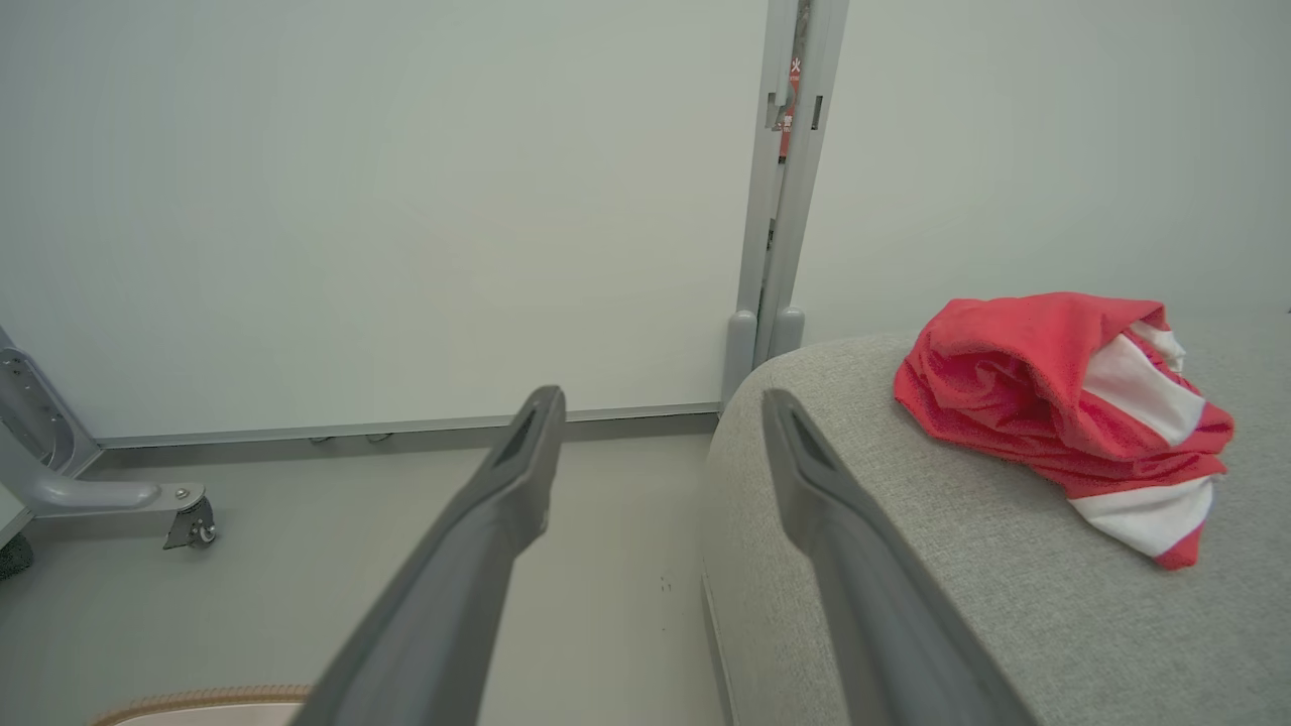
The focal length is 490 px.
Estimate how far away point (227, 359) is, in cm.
65.0
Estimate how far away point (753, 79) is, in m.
0.53
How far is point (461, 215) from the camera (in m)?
0.58
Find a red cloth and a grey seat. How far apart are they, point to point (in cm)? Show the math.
Red cloth: at (1037, 381), depth: about 22.8 cm
Grey seat: at (1127, 643), depth: about 19.2 cm
Gap in the image plane: about 11.1 cm
Depth gap = 22.8 - 19.2 = 3.6 cm
Straight-line distance = sqrt(gap in the image plane^2 + depth gap^2) = sqrt(11.1^2 + 3.6^2) = 11.7 cm
